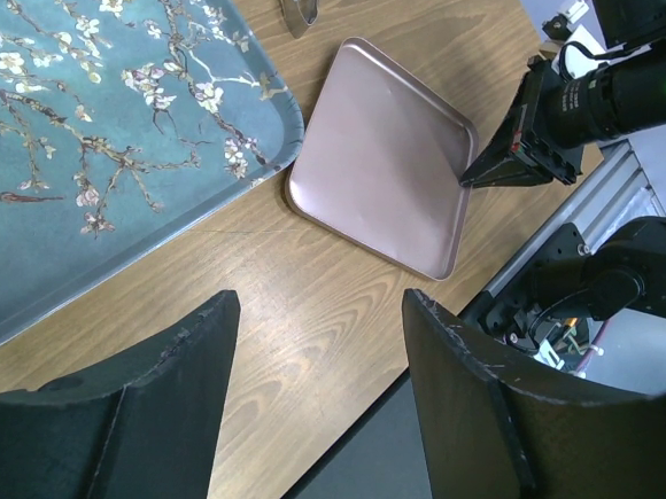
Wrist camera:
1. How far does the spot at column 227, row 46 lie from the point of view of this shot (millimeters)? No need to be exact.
366 millimeters.
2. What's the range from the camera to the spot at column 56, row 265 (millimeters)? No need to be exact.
281 millimeters.
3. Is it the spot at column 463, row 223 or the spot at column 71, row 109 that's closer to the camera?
The spot at column 71, row 109.
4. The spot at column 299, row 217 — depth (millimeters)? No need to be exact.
377 millimeters.
